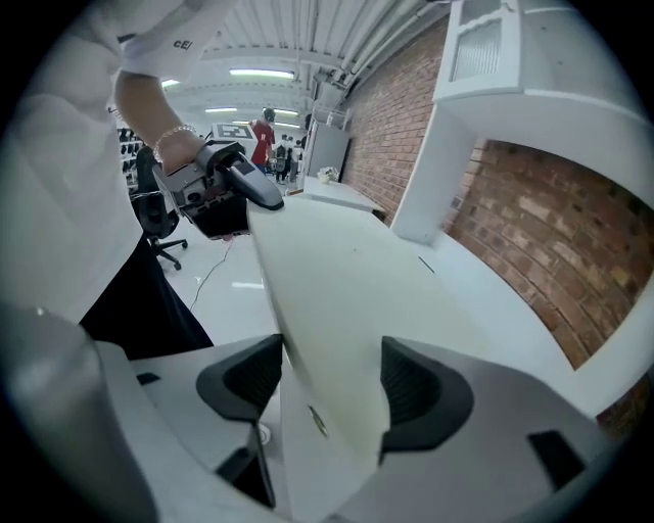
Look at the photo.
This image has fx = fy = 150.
How far does the point at 400,157 lie from the point of view of this shot in inches? Leave out the unit. 37.5
How far does the point at 343,174 lie from the point of view of this shot in inches? Leave out the unit. 88.8
How far does the point at 429,316 lie from the point of view of this shot in inches? Leave out the unit. 4.2
How far does the point at 458,190 lie from the point of view of this shot in inches? Leave out the unit. 21.1
How far does the point at 236,324 lie from the point of view of this shot in inches? Leave out the unit. 37.4
How far does the point at 200,297 lie from the point of view of this shot in inches? Leave out the unit. 40.1
What's the range from the camera to the point at 247,249 in inches? Leave out the unit. 64.8
